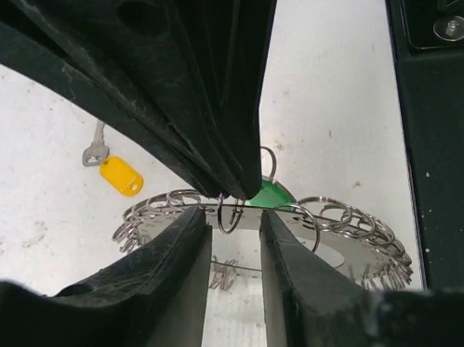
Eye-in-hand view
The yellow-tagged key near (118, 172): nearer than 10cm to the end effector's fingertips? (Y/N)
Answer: N
